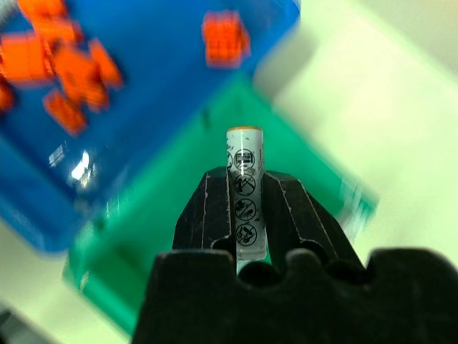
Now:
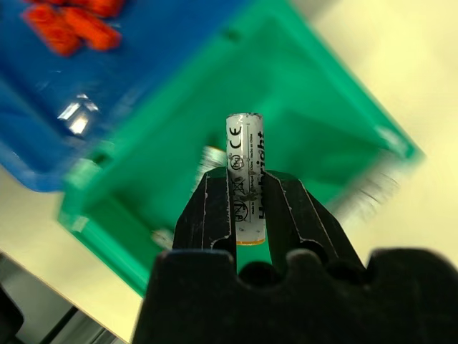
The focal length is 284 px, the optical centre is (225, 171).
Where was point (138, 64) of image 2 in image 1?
[135, 136]
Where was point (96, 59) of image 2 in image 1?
[100, 134]
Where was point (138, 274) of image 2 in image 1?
hidden
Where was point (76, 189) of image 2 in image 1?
[81, 251]
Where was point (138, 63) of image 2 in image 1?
[135, 135]
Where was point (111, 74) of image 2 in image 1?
[113, 146]
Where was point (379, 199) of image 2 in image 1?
hidden
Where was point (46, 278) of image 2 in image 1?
[53, 333]
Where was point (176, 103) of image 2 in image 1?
[161, 176]
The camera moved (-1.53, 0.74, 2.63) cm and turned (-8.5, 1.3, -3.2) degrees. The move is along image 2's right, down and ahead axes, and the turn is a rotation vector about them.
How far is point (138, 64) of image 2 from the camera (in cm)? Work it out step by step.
In image 1: (135, 136)
Lens distortion: small
With the camera's turn undone = (135, 136) rotated by (8.5, -1.3, 3.2) degrees = (128, 86)
Disparity in y = 86 - 64 = 22 px
Pixels from centre = 86 - 171 = -85 px
Depth = (focal length * move down - pixels from centre * move ahead) / disparity = (284 * 0.74 - (-85) * 2.63) / 22 = (210.16 - (-223.55)) / 22 = 433.71 / 22 = 19.7 cm
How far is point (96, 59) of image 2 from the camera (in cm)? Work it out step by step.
In image 1: (100, 134)
Lens distortion: small
With the camera's turn undone = (100, 134) rotated by (8.5, -1.3, 3.2) degrees = (91, 82)
Disparity in y = 82 - 59 = 23 px
Pixels from centre = 82 - 171 = -89 px
Depth = (focal length * move down - pixels from centre * move ahead) / disparity = (284 * 0.74 - (-89) * 2.63) / 23 = (210.16 - (-234.07)) / 23 = 444.23 / 23 = 19.3 cm
